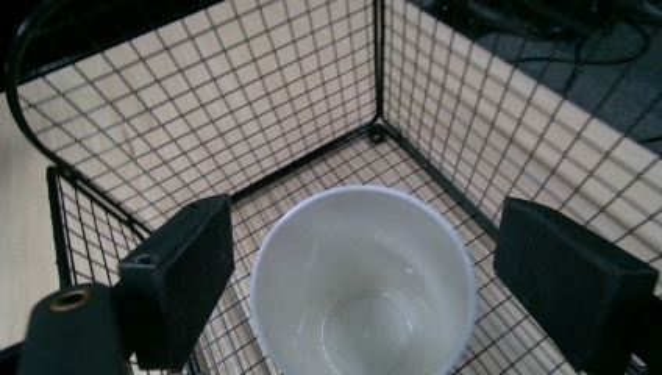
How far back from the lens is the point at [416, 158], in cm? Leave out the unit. 26.0
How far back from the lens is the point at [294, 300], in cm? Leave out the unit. 12.9
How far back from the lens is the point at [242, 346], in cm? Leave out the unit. 20.3
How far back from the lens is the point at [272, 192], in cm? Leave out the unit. 26.2
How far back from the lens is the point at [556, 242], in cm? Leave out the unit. 6.4
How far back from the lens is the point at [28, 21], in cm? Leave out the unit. 12.6
